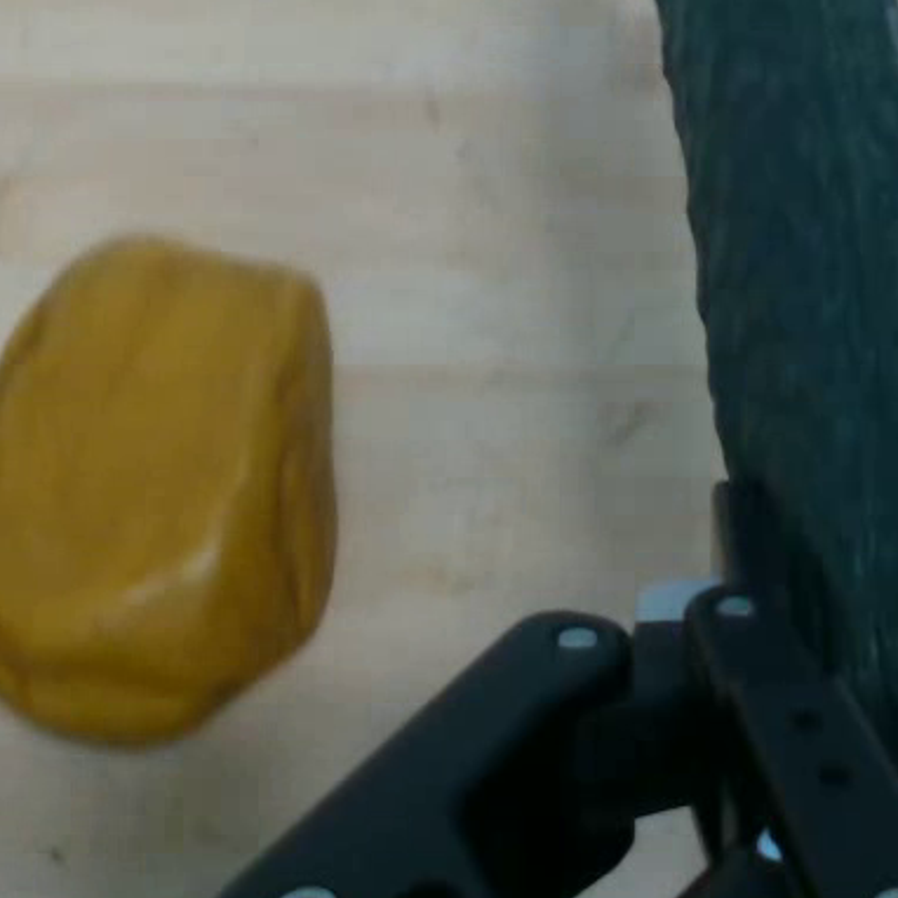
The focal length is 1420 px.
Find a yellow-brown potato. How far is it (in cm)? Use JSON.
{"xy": [146, 548], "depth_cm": 22.9}
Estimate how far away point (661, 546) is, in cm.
28.4
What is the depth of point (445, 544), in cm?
28.3
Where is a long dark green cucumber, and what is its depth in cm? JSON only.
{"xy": [814, 184], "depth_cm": 18.4}
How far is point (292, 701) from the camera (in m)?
0.27
